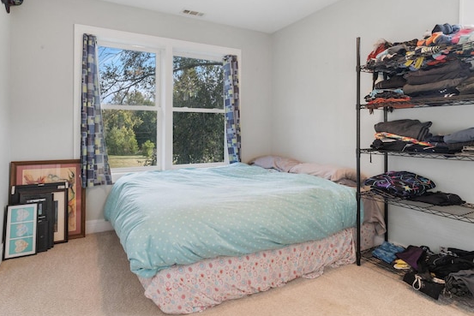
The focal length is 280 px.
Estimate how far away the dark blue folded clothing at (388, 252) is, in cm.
238.9
